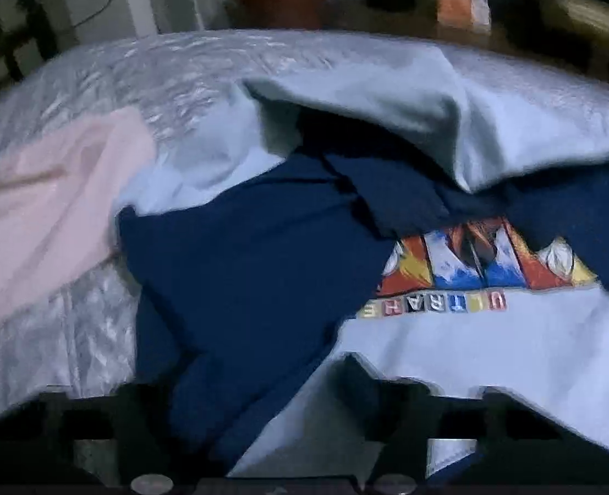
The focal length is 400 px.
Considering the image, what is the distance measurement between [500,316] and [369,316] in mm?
64

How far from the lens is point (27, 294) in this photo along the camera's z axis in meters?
0.21

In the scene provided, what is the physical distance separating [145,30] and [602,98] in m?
1.12

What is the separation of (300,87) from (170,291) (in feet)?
0.45

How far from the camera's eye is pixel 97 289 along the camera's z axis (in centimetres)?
21.0

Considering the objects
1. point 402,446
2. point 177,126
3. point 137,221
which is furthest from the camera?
point 177,126

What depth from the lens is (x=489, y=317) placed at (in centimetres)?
17.3

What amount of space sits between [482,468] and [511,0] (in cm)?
132.2

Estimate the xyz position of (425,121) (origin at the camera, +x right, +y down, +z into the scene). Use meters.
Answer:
(0.070, -0.072, 0.224)

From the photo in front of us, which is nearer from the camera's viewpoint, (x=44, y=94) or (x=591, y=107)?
(x=591, y=107)

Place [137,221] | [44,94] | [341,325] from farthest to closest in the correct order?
[44,94] > [137,221] > [341,325]

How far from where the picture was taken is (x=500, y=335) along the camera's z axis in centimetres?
16.6

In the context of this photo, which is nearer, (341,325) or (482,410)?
(482,410)

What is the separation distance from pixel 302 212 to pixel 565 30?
2.857ft

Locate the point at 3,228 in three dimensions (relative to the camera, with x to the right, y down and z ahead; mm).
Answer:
(-215, -17, 241)

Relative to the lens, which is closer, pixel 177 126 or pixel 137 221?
pixel 137 221

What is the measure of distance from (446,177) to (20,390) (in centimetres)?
26.4

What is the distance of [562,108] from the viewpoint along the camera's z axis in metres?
0.30

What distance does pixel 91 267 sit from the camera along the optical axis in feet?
0.72

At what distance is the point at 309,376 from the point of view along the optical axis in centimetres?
14.7

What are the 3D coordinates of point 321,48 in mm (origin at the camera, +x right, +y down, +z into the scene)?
(20, -204, 390)

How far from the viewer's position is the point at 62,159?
262 mm

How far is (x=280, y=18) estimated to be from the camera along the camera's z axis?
0.86 meters
